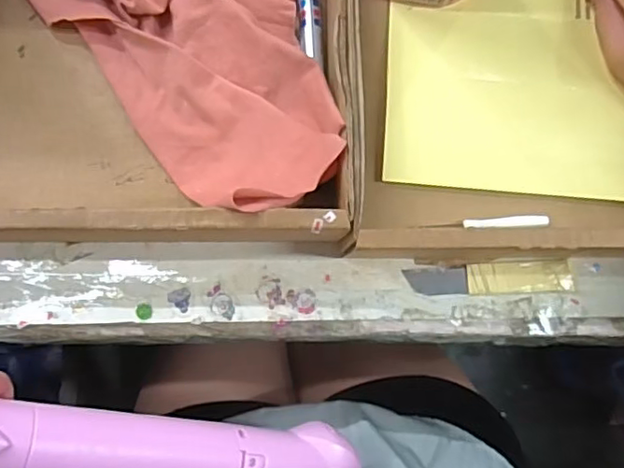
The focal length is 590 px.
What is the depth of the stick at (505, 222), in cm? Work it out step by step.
Opposite edges: (462, 223), (549, 220)
True size ≈ 5.6 cm
Apparent size = √((549 - 462)² + (223 - 220)²) = 87 px
Distance = focal length × true size / apparent size = 590 × 5.6 / 87 = 38.0 cm
